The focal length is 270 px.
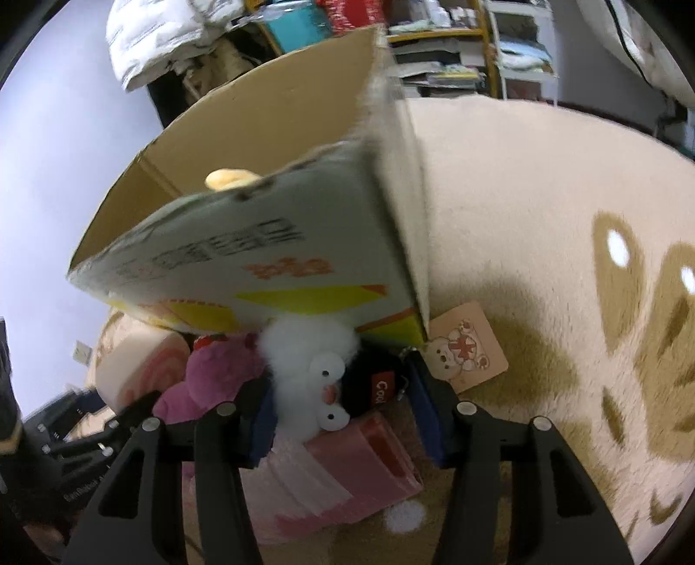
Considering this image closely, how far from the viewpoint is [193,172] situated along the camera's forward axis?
208mm

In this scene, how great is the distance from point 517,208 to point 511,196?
0.037 ft

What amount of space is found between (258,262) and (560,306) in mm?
141

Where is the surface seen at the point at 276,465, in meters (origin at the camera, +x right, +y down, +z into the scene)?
(-0.032, 0.079, 0.098)

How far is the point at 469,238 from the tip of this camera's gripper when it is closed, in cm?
10.0

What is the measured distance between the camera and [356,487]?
0.289 feet

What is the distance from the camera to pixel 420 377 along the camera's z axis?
0.296 feet

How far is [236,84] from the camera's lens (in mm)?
133

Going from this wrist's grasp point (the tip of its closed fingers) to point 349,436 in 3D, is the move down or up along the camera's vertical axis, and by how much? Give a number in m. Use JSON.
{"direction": "down", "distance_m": 0.024}

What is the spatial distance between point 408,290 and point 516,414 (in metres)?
0.086

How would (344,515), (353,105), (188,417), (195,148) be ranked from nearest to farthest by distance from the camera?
(344,515) → (188,417) → (353,105) → (195,148)

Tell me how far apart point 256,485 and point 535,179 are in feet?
0.831

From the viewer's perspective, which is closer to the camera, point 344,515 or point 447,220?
point 344,515

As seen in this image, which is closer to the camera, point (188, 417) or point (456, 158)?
point (188, 417)

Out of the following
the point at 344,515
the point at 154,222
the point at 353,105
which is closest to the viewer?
the point at 154,222

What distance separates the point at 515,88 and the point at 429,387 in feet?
3.697

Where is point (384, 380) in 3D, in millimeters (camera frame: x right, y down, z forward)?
(15, 36, 100)

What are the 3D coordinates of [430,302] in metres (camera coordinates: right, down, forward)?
(0.044, 0.008, 0.138)

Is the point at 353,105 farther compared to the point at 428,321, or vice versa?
the point at 353,105

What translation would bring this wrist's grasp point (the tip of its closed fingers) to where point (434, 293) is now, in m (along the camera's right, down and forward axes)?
(0.046, -0.034, 0.010)

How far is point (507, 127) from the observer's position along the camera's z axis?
0.608ft

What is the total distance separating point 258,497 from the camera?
0.303ft

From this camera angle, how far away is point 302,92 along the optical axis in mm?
140

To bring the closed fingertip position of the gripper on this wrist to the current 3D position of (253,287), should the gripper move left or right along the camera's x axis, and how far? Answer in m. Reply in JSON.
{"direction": "left", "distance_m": 0.030}

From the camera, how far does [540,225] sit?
0.432 ft

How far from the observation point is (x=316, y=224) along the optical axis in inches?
2.00

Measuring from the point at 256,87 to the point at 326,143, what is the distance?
6.8 centimetres
